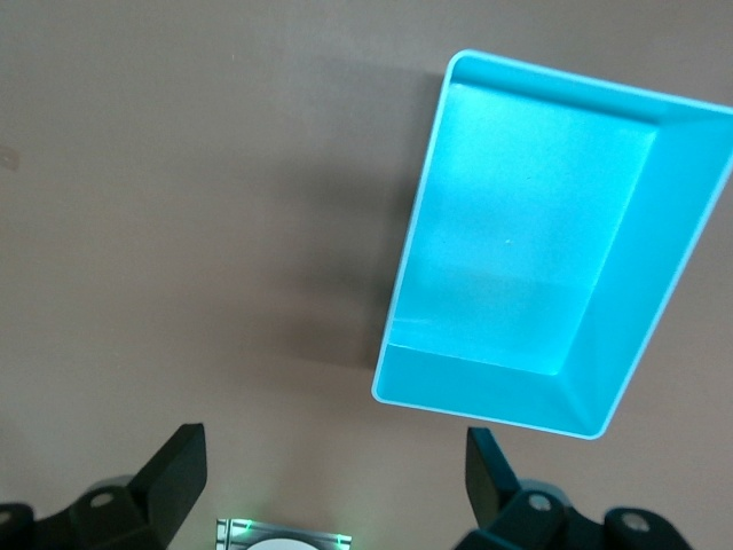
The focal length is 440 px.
Work out how far point (708, 18) is from the camera's viewpoint. Answer in meters.
0.404
Is it more than 0.6 m from the camera to point (668, 53)? (yes/no)
no
For this photo, is point (328, 78) or point (454, 328) closer to the camera?
point (328, 78)
Along the viewing direction, how far away is point (286, 243)? Answer in meters.
0.488
